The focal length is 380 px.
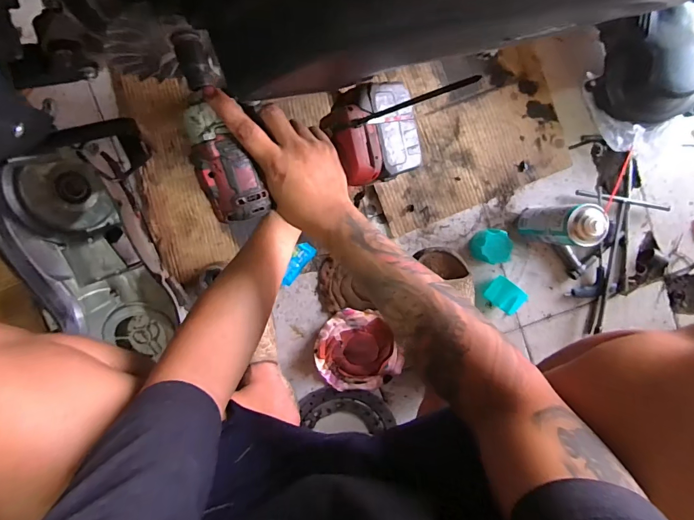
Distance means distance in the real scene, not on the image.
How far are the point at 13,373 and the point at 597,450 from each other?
458mm

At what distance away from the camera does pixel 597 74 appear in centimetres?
68.3

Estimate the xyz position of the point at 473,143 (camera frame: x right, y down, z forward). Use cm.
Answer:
(22.9, -21.2, 69.8)

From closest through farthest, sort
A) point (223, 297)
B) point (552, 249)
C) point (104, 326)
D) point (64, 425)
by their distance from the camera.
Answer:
1. point (64, 425)
2. point (223, 297)
3. point (104, 326)
4. point (552, 249)

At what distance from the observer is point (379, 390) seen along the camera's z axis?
0.75 metres

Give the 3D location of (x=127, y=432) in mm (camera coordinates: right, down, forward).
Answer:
(-172, 135, 300)

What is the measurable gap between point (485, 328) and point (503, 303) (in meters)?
0.38

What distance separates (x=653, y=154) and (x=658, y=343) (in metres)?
0.57

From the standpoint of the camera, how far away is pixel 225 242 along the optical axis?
0.70 m

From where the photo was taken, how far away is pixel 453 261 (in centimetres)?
67.0

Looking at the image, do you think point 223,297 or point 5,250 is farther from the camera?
point 5,250

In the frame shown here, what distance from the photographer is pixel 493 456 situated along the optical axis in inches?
11.73

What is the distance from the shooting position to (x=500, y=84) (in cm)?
70.5

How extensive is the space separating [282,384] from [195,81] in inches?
19.28

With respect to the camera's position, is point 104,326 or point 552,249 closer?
point 104,326

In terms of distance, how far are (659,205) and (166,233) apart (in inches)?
36.38

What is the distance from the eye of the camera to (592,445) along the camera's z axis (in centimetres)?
27.2

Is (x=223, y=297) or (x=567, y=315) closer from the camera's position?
(x=223, y=297)

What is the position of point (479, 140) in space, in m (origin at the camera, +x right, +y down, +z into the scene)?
(0.240, -0.217, 0.698)

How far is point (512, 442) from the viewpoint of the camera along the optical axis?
11.31 inches

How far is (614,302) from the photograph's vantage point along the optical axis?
74.3 cm

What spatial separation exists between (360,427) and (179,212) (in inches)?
20.91

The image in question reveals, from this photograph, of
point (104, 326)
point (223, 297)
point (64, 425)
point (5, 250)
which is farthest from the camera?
point (104, 326)
